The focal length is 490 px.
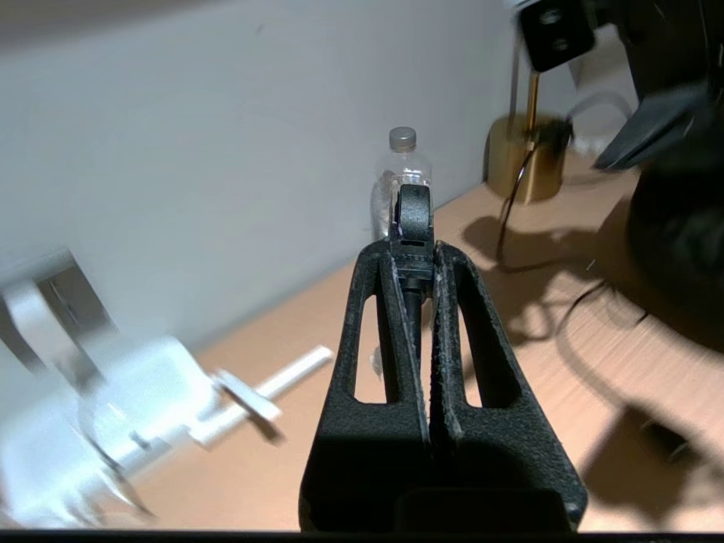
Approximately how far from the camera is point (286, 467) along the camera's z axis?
47.0 cm

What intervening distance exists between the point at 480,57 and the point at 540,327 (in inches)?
15.23

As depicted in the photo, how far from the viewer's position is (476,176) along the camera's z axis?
2.650 ft

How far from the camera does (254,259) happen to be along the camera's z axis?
0.589m

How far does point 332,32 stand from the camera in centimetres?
52.4

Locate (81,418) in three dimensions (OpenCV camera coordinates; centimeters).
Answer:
(-27.9, 14.6, 48.9)

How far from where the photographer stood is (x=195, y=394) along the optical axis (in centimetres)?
50.5

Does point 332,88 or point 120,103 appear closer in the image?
point 120,103

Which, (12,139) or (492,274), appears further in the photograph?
(492,274)

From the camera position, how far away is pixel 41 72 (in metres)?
0.380

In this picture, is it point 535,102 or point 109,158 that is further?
point 535,102

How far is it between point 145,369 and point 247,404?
122 mm

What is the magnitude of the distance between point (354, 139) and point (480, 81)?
0.775ft

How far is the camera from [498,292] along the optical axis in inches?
24.61

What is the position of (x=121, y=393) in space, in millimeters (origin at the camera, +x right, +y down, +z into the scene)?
(-249, 127, 510)

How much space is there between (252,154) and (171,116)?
9.4cm

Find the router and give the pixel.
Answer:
(113, 408)

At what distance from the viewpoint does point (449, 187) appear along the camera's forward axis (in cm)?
77.5
